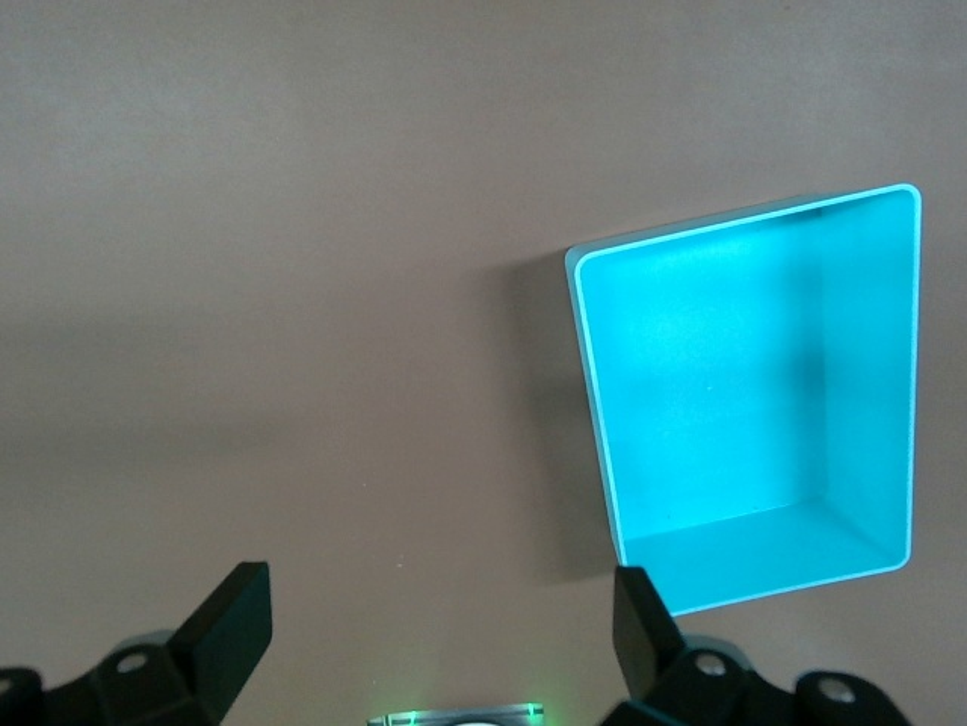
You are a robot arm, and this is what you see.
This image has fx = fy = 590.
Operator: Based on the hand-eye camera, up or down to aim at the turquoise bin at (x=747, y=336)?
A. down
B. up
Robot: B. up
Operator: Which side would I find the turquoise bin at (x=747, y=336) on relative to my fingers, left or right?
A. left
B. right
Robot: B. right
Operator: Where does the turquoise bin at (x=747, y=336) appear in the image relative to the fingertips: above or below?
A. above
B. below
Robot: A. above
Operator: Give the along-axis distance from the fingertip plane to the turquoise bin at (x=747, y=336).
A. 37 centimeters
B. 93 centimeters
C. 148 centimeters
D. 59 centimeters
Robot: A. 37 centimeters
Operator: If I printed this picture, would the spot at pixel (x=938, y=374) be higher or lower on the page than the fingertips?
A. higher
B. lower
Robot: A. higher
